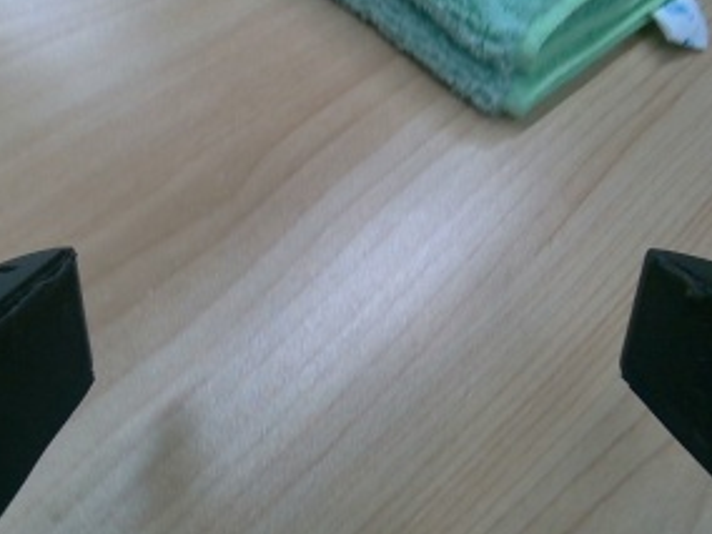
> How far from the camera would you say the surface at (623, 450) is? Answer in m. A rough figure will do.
0.13 m
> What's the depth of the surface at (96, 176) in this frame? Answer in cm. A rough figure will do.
15 cm
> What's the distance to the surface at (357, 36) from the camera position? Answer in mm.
186 mm
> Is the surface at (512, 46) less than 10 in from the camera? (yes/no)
yes
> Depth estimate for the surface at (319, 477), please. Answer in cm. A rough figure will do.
12 cm
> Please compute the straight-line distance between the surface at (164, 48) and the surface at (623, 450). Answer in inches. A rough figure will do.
7 in
